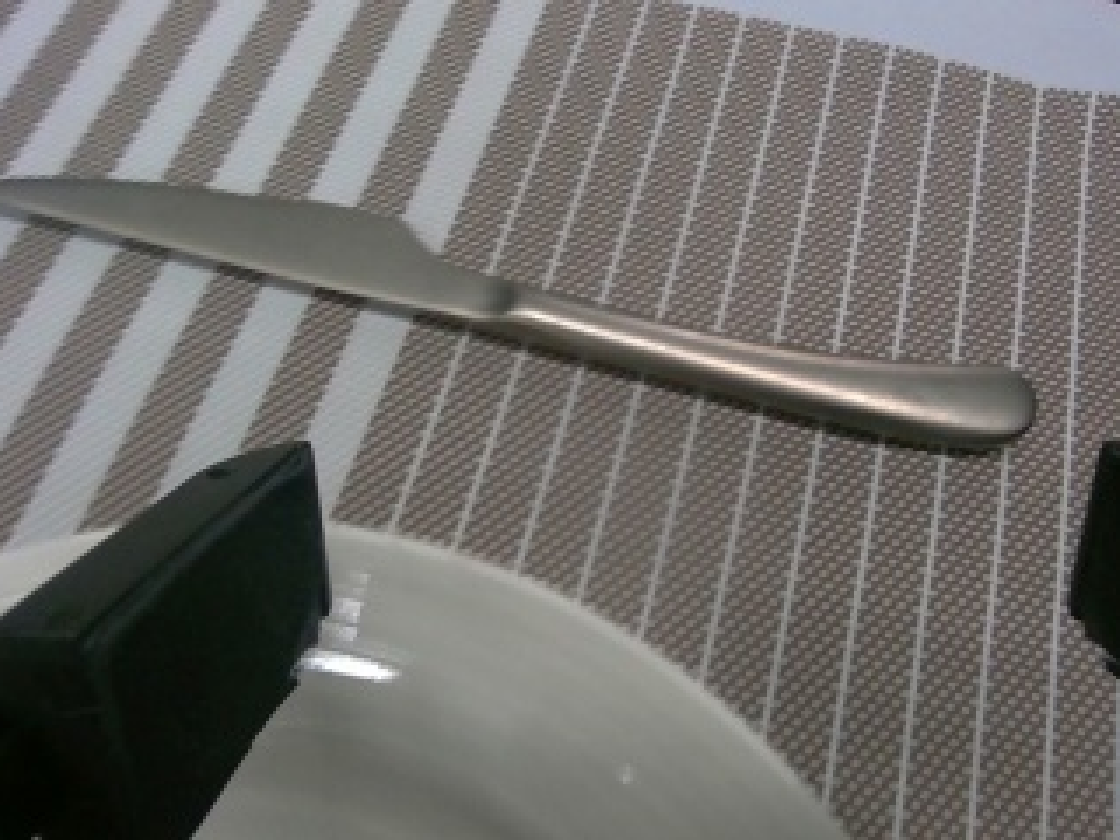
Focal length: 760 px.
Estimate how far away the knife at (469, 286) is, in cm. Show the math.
Real size ≈ 21.9 cm
Endpoints: (33, 178), (1029, 425)
Apparent size = √((1029 − 33)² + (425 − 178)²) = 1026 px
Depth = focal length × real size / apparent size = 760 × 21.9 / 1026 = 16.2 cm
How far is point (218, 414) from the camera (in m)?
0.152
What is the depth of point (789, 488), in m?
0.152
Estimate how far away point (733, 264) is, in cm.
16.9
